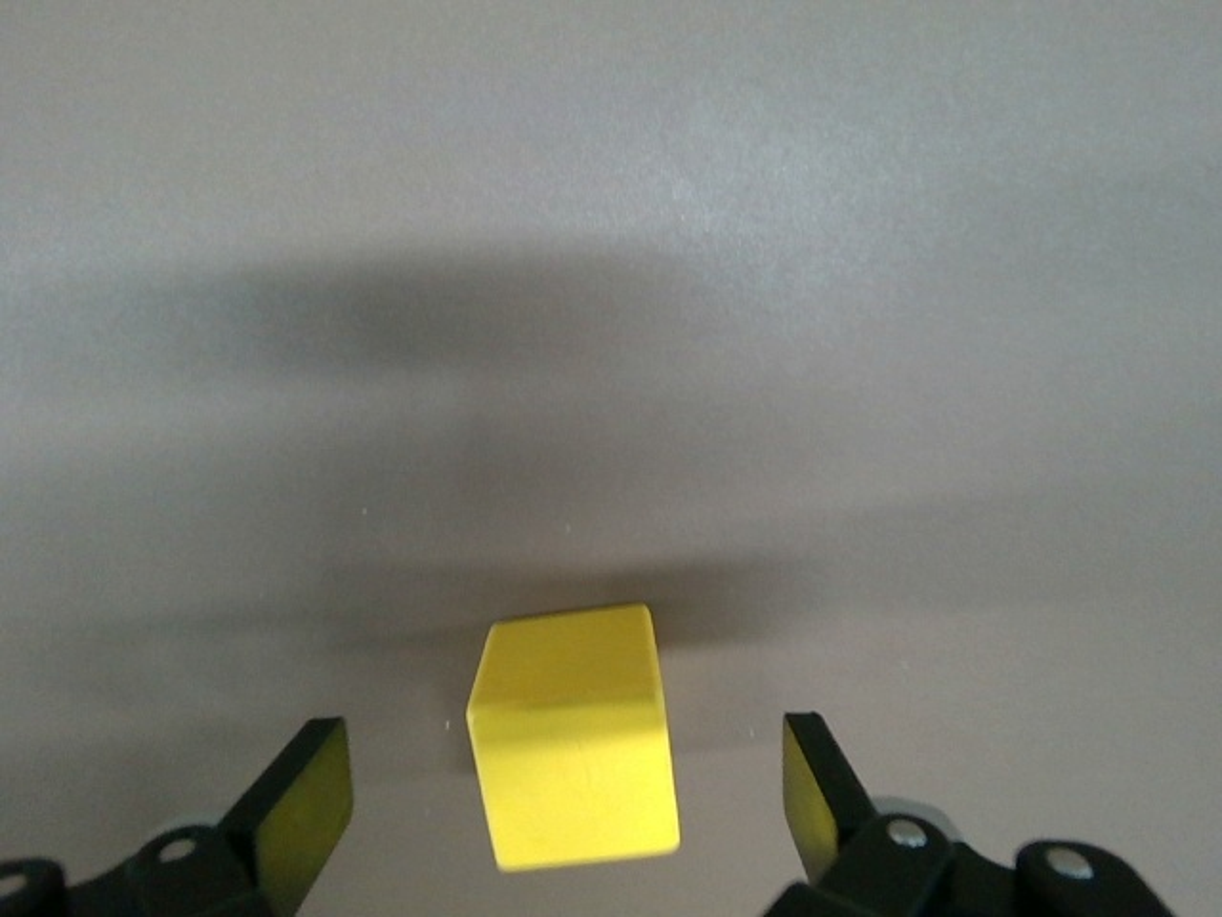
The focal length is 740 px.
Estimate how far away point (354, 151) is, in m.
0.193
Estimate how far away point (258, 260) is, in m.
0.199
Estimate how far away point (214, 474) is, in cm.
21.4
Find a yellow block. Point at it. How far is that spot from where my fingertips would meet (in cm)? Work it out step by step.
Where the fingertips would meet: pixel (567, 730), depth ≈ 16.4 cm
Yellow block: pixel (566, 711), depth ≈ 18.3 cm
Forward = object depth - fingertip depth = 18.3 - 16.4 = 1.9 cm
Right of the fingertips ≈ -0.1 cm
Down from the fingertips ≈ 0.2 cm
Total distance = √(forward² + right² + down²) = √(1.9² + (-0.1)² + 0.2²) = 1.9 cm
